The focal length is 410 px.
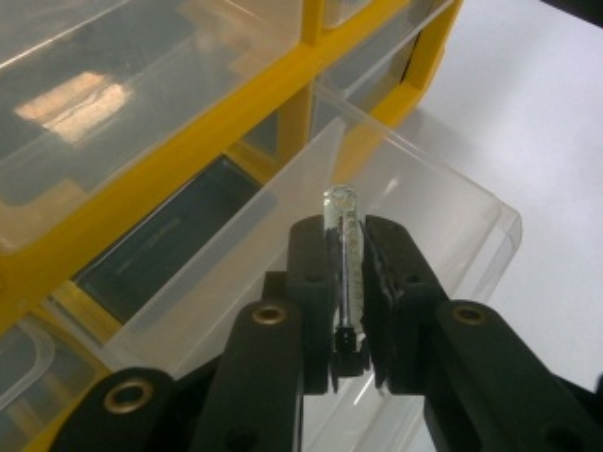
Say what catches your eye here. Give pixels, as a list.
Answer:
- small clear vial (343, 258)

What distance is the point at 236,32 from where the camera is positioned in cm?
13.0

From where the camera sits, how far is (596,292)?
0.243m

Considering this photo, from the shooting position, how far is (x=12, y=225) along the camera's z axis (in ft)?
0.319

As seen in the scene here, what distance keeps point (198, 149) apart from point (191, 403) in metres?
0.080

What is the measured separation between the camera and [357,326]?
86 millimetres

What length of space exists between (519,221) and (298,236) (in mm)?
213

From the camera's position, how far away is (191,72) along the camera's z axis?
0.123 m

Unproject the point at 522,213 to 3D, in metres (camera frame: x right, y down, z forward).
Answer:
(0.145, -0.008, 0.266)

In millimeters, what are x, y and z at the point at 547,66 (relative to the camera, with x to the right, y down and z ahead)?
(207, -134, 341)

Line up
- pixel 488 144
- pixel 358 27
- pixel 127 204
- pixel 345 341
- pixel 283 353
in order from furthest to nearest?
pixel 488 144
pixel 358 27
pixel 127 204
pixel 345 341
pixel 283 353

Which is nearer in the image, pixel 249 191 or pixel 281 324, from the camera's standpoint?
pixel 281 324

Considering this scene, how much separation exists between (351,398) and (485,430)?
0.523ft

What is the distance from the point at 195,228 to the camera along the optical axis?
0.766 feet

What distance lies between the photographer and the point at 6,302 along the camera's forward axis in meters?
0.097

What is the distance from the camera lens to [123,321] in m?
0.206

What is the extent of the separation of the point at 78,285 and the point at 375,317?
180 millimetres

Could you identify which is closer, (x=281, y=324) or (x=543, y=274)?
(x=281, y=324)
